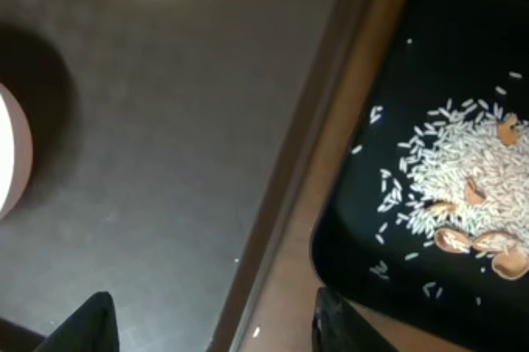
TCP lateral offset to the black tray located at (517, 6) (cm; positive means right) ... 16.6
the black tray located at (517, 6) distance along gripper axis (cm) ... 20.4
the black tray located at (517, 6) vertical displacement from end effector boresight, wrist camera (cm; use signs: + is down) ... -3.0
